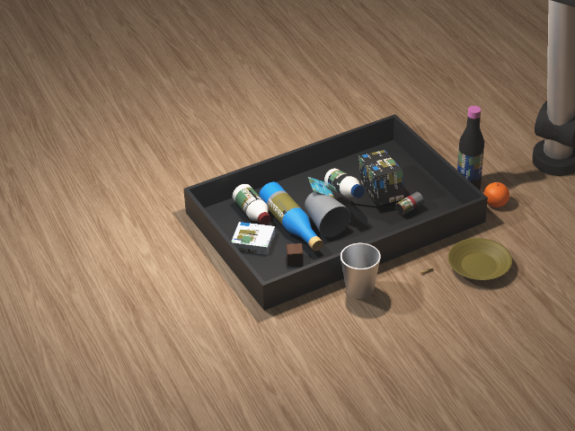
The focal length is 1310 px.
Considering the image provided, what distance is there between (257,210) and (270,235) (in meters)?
0.081

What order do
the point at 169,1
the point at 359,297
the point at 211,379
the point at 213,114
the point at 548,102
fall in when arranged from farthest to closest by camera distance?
1. the point at 169,1
2. the point at 213,114
3. the point at 548,102
4. the point at 359,297
5. the point at 211,379

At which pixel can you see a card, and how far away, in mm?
[320, 187], 3114 mm

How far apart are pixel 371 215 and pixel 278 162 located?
0.270m

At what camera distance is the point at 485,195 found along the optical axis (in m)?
3.136

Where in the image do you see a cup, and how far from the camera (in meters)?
(327, 214), 3.120 meters

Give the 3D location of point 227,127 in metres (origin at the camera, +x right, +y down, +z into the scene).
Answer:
(-0.157, -0.231, 3.439)

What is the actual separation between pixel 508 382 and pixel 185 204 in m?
0.909

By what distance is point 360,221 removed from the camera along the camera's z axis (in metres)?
3.122

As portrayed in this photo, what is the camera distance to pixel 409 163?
3293 millimetres

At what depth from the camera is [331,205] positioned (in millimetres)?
3037

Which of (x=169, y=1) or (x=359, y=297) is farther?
(x=169, y=1)

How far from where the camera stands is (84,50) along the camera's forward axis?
147.73 inches

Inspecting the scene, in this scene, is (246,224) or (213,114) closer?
(246,224)

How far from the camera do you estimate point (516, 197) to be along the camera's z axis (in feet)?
10.437

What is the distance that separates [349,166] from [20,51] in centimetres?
109.4

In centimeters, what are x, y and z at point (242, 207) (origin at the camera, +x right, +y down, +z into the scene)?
(-10.9, -1.8, 312.9)

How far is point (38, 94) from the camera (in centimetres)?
358.2

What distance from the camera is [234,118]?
11.394 feet
